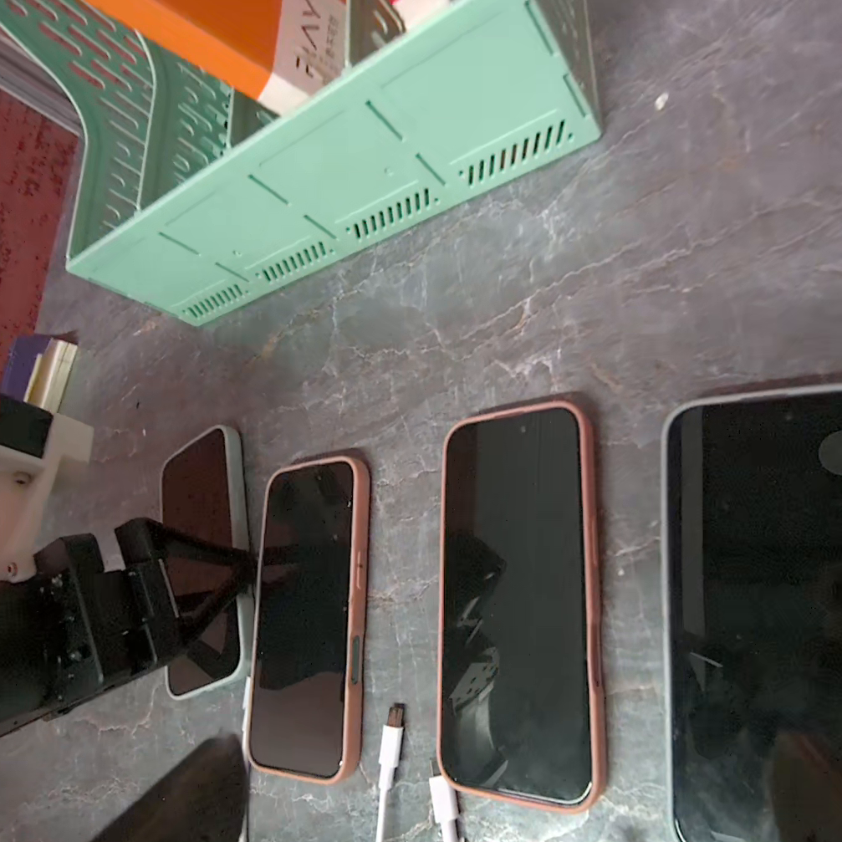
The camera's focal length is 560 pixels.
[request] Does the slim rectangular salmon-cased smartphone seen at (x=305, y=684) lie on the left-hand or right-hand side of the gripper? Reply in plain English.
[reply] To reach the slim rectangular salmon-cased smartphone seen at (x=305, y=684), the hand has to go left.
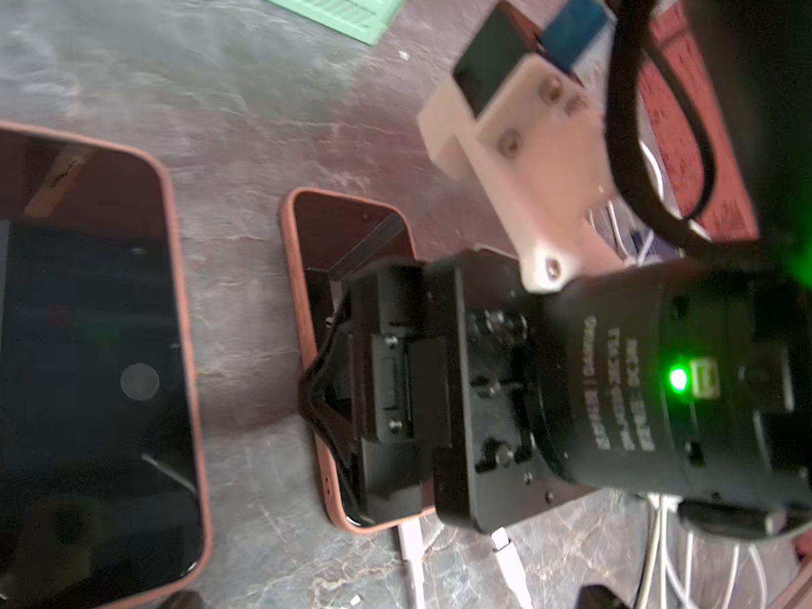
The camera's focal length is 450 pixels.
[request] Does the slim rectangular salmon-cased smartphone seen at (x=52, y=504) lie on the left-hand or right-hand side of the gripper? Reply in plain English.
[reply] To reach the slim rectangular salmon-cased smartphone seen at (x=52, y=504), the hand has to go left.
